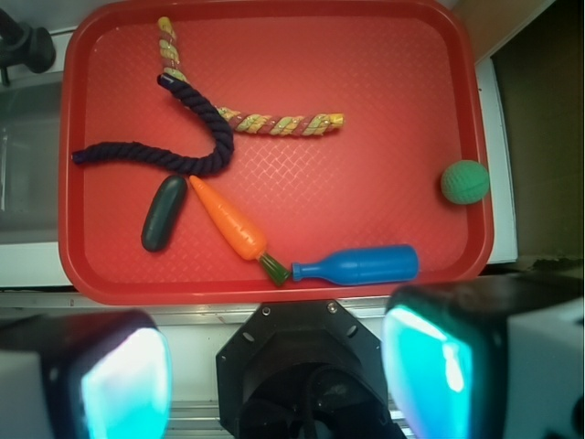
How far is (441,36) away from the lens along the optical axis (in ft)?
0.98

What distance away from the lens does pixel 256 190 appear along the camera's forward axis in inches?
11.17

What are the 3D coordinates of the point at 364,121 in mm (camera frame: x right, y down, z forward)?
(84, -100, 291)

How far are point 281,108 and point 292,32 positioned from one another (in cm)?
8.2

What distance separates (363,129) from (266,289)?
177 mm

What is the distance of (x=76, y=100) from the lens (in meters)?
0.28

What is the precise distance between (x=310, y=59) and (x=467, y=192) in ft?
0.64

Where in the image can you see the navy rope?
[222, 142]

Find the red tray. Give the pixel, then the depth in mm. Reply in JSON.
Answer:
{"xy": [384, 55], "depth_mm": 296}

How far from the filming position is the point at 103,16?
0.932ft

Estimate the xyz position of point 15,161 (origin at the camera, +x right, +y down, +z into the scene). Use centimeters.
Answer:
(-26.7, -6.4, 28.5)

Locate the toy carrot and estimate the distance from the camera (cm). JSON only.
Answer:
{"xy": [229, 220], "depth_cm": 26.1}

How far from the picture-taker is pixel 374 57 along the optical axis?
29.5cm

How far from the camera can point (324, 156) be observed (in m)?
0.29

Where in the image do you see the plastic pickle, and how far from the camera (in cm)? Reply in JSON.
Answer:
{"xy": [163, 213], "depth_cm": 26.0}

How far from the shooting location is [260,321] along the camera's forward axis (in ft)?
0.85

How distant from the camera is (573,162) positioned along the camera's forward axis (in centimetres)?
24.2

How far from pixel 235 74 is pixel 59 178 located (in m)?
0.19
